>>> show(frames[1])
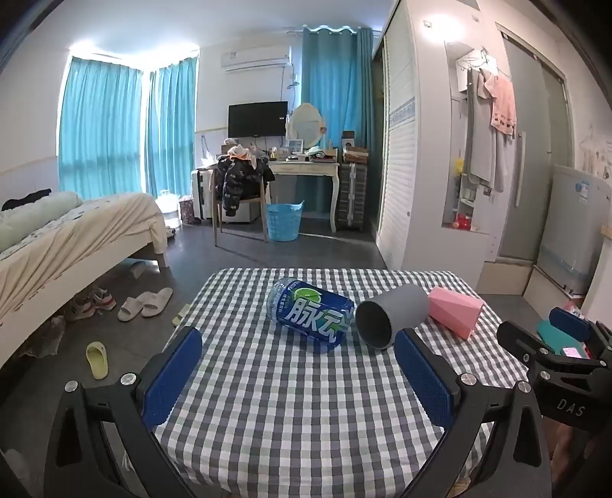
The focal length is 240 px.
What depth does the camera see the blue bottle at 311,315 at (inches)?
11.6 inches
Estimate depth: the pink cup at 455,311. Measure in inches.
11.9 inches
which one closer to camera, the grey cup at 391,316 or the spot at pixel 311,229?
the grey cup at 391,316
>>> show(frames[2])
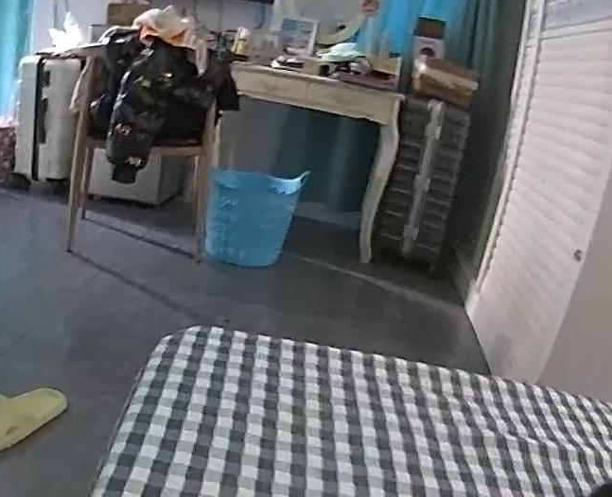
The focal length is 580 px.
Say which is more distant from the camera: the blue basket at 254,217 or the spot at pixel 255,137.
the spot at pixel 255,137
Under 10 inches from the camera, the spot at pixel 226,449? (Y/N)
N
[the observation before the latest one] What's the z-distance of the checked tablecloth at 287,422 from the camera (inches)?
8.0 inches
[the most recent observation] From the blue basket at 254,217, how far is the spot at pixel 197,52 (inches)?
25.1 inches
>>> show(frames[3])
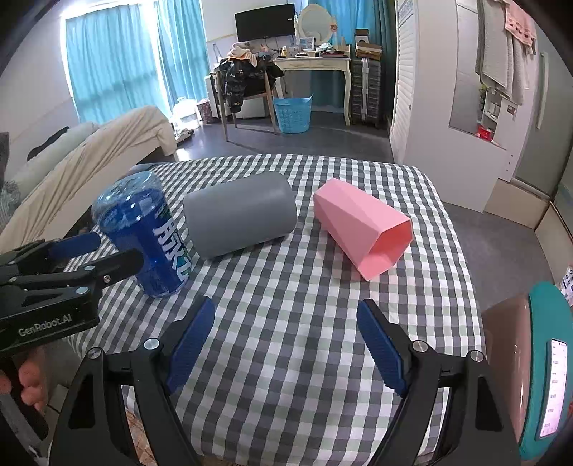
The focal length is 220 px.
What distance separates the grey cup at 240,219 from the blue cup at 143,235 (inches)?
3.5 inches
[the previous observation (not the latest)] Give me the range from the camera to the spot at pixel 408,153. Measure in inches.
92.9 inches
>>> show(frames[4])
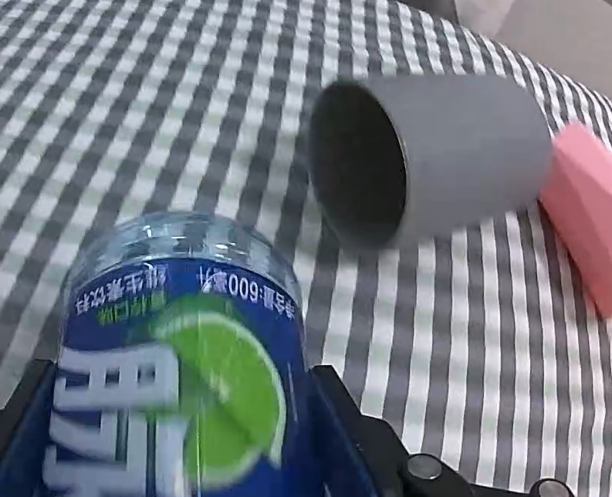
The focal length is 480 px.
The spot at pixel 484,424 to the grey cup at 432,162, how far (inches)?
4.3 inches
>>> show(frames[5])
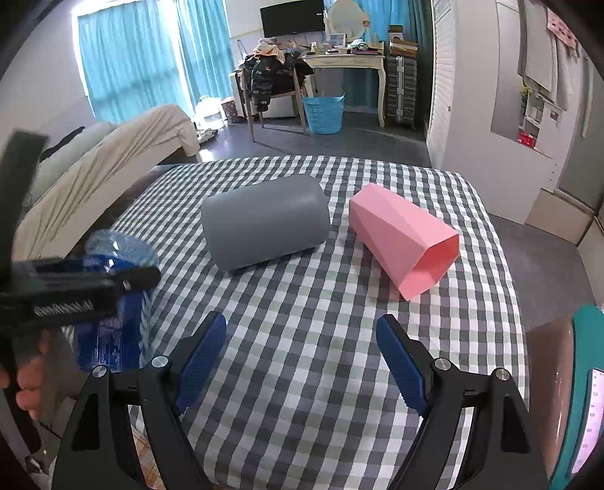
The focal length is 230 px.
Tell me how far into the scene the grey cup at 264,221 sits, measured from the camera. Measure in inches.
7.1 inches
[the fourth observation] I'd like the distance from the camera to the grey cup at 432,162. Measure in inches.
6.4 inches
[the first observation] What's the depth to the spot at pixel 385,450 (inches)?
6.5 inches
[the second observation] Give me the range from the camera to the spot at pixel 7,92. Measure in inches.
115.5 inches
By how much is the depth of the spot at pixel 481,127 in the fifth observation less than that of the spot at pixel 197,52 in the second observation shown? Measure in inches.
39.6 inches
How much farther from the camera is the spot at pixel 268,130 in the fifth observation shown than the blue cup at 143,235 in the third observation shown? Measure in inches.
74.5 inches
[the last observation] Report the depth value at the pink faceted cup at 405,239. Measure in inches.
5.9 inches
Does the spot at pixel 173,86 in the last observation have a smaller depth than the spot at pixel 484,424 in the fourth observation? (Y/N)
N
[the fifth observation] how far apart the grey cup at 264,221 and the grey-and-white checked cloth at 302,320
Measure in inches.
3.3 inches
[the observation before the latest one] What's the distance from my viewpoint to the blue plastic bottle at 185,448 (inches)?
3.0 inches
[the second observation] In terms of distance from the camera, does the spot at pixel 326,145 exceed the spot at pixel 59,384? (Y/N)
Y
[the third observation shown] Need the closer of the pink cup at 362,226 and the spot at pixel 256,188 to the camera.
the pink cup at 362,226
